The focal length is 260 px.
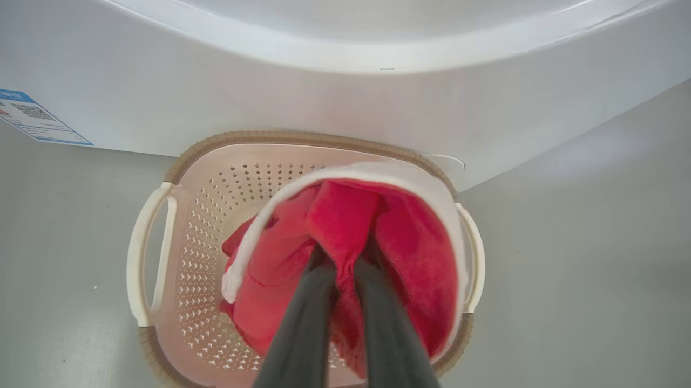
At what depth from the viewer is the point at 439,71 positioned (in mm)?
202

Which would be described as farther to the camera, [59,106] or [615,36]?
[59,106]

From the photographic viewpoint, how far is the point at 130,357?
12.00 inches

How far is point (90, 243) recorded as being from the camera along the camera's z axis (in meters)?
0.326

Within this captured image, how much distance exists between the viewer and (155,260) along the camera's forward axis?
30.6 centimetres

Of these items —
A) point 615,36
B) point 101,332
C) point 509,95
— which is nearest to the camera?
point 615,36

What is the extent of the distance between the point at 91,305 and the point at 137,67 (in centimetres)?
29.9

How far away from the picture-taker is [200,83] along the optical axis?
0.685 ft

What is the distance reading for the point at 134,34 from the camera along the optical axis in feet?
0.552

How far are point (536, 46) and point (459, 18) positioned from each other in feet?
0.190

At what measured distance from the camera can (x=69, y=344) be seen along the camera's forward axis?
11.35 inches

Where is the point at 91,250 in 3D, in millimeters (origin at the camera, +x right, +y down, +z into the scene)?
(-329, 56, 324)

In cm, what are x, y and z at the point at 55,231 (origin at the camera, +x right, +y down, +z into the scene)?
(-37.4, 3.1, 31.6)

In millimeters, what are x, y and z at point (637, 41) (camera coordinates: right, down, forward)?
(202, -117, 170)

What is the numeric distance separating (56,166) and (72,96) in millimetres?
204

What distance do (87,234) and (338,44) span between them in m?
0.391

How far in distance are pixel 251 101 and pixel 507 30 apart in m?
0.204

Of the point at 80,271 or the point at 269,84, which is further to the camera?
the point at 80,271

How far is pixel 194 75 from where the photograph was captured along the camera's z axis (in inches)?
7.87

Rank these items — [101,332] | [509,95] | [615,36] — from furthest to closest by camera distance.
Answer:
[101,332], [509,95], [615,36]

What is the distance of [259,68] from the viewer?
7.92 inches

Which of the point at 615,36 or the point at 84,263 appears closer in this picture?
the point at 615,36

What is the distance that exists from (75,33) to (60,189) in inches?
11.05
